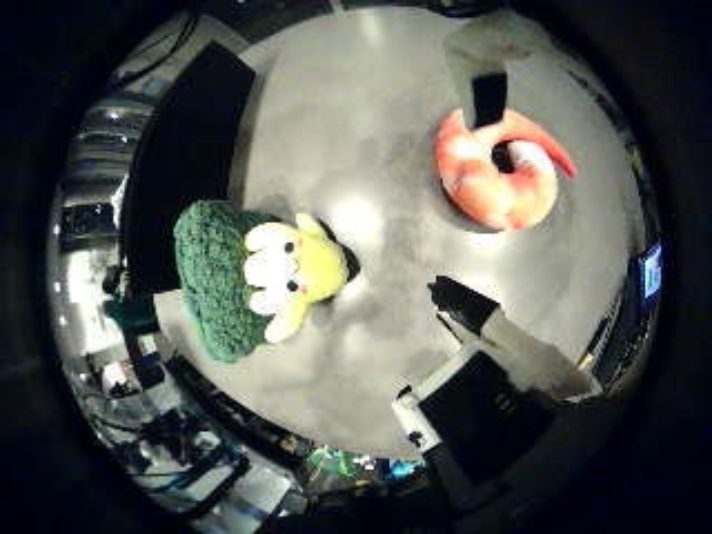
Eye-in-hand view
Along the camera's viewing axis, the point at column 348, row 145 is 5.9 inches out.
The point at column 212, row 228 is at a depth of 4.0 inches.
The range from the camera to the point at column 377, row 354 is 6.3 inches.
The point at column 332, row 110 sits 5.9 inches from the camera.
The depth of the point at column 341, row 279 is 5.2 inches.
